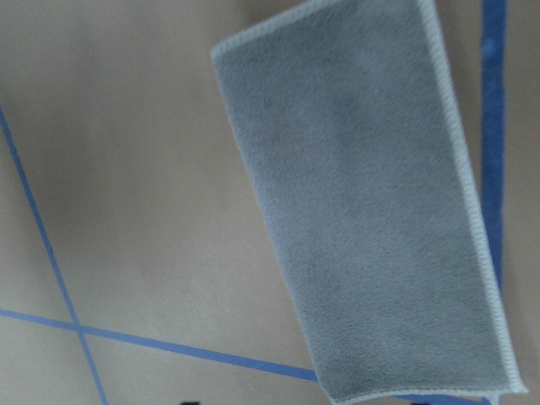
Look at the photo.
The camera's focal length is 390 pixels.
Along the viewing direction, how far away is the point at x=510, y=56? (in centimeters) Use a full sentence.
The distance from the camera to the point at x=510, y=56 is 18.2 cm.
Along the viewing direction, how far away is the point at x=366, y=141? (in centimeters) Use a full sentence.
The distance from the camera to the point at x=366, y=141 is 22.1 cm.
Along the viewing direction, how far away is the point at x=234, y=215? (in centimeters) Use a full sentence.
The distance from the camera to the point at x=234, y=215 is 29.0 cm.
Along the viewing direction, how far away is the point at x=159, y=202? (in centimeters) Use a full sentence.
The distance from the camera to the point at x=159, y=202 is 32.0 cm.
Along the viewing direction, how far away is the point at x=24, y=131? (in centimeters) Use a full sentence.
The distance from the camera to the point at x=24, y=131 is 36.6 cm.
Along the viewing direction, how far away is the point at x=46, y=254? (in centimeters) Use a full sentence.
The distance from the camera to the point at x=46, y=254 is 42.2 cm.
